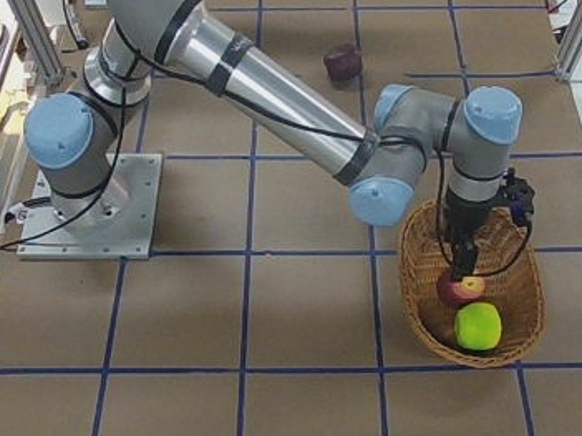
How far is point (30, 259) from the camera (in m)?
1.18
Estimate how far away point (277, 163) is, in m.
1.30
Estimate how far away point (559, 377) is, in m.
1.05
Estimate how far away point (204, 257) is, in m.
1.18
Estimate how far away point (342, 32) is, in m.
1.50
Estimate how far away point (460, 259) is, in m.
0.96
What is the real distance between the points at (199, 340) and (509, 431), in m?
0.55
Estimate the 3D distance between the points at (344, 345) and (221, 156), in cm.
50.4
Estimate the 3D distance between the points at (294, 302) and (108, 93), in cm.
49.1
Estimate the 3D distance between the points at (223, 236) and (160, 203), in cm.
15.4
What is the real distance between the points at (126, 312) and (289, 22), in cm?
85.7
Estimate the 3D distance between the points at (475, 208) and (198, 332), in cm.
52.6
